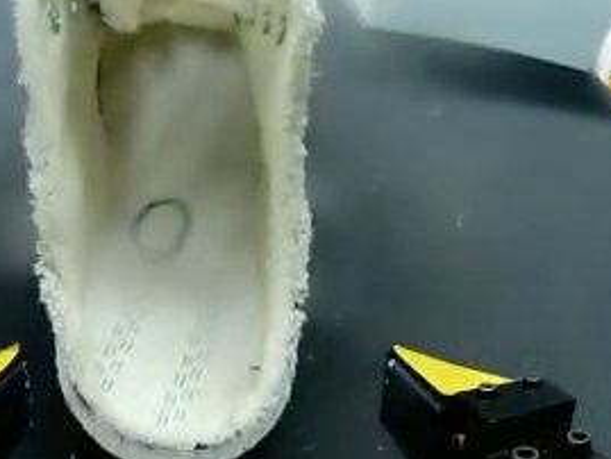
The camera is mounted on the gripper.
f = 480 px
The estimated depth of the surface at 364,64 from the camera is 32 cm.
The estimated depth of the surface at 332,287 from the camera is 20 cm.
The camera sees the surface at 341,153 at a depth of 25 cm.
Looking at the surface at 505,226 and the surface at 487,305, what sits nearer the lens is the surface at 487,305.
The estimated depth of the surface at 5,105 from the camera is 21 cm.
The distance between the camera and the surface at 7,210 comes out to 17 cm.
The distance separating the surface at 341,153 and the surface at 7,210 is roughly 17 cm.
